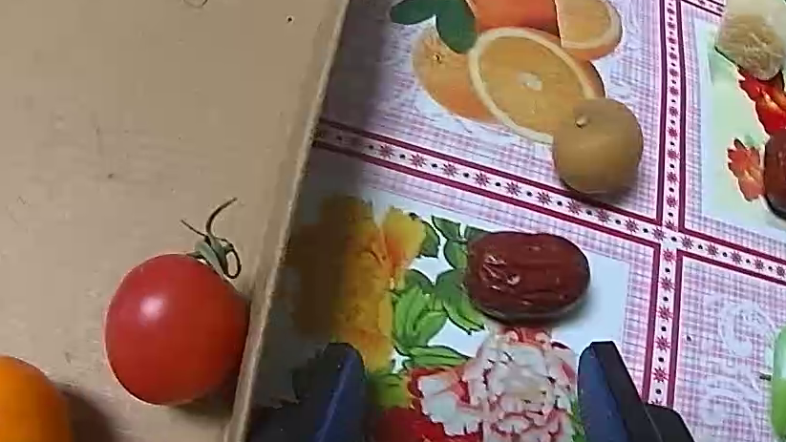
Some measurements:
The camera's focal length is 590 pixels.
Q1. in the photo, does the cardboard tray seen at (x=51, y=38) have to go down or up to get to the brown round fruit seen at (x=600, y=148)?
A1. Down

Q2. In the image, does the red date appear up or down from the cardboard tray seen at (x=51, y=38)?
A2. Down

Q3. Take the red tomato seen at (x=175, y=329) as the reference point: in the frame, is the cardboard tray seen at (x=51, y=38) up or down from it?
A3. Up

